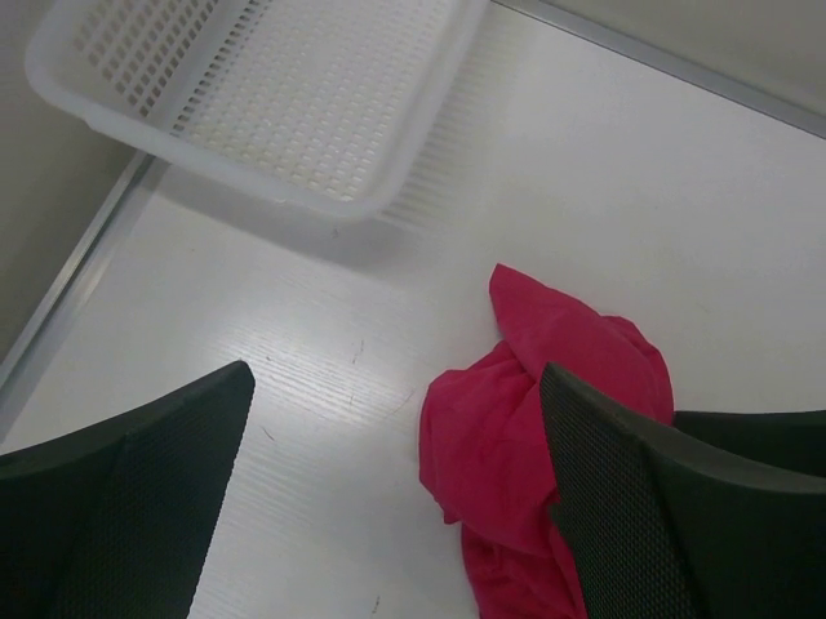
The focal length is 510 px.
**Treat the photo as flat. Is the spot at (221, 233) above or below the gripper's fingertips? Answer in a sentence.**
In the photo, the spot at (221, 233) is above the gripper's fingertips.

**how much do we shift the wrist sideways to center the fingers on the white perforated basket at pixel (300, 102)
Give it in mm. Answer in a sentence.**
The left-right offset of the white perforated basket at pixel (300, 102) with respect to the end effector is 97 mm to the left.

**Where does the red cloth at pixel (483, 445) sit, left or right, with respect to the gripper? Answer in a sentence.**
Relative to my fingers, the red cloth at pixel (483, 445) is on my right.

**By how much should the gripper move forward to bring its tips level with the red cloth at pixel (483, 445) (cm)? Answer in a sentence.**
The fingertips would draw even with the red cloth at pixel (483, 445) after a forward move of 6 cm.

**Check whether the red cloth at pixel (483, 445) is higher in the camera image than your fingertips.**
No.

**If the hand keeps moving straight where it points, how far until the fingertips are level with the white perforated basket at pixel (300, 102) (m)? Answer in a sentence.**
Along the gripper's pointing direction, the white perforated basket at pixel (300, 102) lies ahead of the fingertips by 0.35 m.

